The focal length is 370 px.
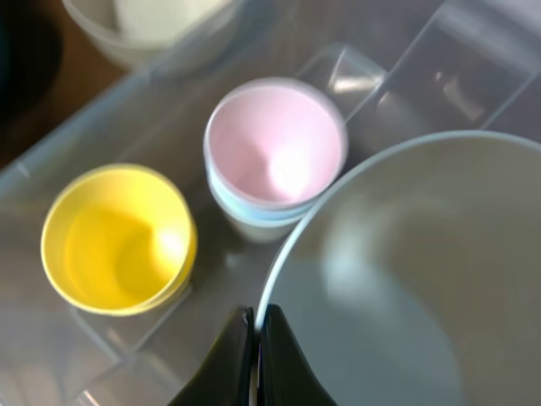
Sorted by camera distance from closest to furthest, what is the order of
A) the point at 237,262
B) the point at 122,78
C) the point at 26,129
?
the point at 237,262, the point at 26,129, the point at 122,78

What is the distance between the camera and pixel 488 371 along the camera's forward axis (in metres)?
0.14

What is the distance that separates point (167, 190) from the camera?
19.8 cm

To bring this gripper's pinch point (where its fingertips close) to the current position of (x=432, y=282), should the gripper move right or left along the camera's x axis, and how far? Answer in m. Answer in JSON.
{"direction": "right", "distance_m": 0.070}

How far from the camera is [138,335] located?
272mm

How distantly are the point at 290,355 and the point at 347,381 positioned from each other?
0.236ft

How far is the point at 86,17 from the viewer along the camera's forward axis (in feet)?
1.03

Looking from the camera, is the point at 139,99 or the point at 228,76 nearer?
the point at 139,99

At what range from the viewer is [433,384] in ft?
0.46

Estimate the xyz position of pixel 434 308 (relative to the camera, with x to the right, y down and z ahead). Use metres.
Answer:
(0.065, 0.042, 0.150)

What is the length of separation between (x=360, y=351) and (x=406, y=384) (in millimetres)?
21

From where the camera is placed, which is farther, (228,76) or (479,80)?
(479,80)

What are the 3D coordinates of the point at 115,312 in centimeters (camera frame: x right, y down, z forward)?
(-7.5, 5.3, 17.2)

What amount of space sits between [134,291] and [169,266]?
0.03 meters

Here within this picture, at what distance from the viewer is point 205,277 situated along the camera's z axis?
0.958 feet

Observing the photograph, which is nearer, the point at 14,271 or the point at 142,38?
the point at 14,271

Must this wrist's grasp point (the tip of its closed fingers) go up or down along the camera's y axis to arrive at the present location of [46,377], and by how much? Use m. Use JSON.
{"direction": "down", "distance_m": 0.092}

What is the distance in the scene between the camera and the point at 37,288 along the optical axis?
0.28 m

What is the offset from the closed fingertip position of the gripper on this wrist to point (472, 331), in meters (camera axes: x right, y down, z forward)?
(0.083, 0.015, 0.050)

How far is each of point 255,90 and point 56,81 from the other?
9.62 inches

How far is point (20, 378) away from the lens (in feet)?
0.83

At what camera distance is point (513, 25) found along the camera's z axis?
26.7 centimetres

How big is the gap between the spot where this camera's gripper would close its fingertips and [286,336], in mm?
21

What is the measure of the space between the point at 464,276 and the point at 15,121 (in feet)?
1.22

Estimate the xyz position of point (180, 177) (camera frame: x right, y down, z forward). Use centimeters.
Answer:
(-8.0, -2.2, 32.0)

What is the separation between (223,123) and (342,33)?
0.23 metres

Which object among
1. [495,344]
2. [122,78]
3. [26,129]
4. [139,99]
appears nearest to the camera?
[495,344]
